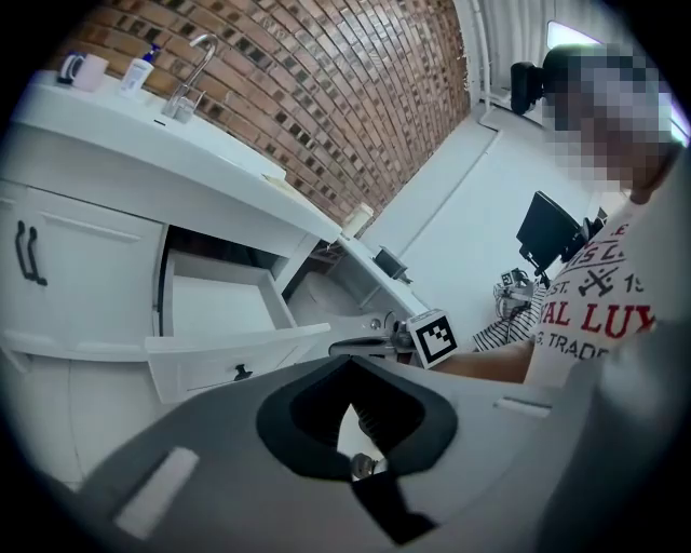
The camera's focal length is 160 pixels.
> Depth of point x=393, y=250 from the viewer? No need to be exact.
126 centimetres
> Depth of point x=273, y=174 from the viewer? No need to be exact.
59 centimetres
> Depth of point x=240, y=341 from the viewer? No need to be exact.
22 centimetres
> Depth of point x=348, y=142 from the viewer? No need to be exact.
75 centimetres
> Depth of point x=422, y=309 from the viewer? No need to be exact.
76 centimetres
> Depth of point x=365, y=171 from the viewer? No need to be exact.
96 centimetres
